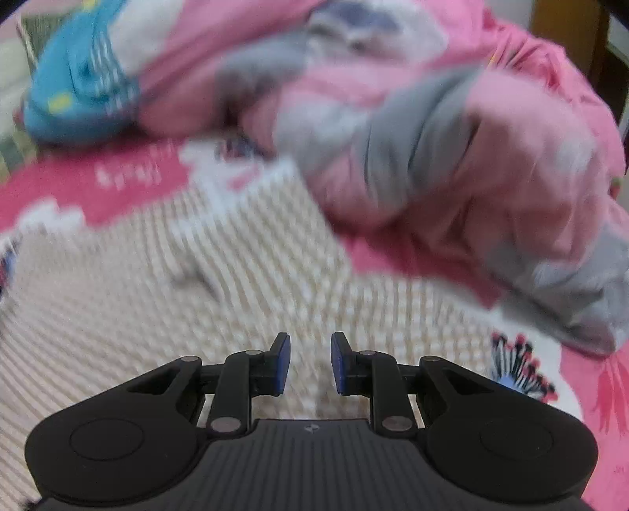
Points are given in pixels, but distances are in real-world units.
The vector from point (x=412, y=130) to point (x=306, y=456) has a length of 206 millimeters.
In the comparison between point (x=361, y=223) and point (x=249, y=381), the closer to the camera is point (x=249, y=381).
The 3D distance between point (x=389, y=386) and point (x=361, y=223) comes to 212 millimeters.
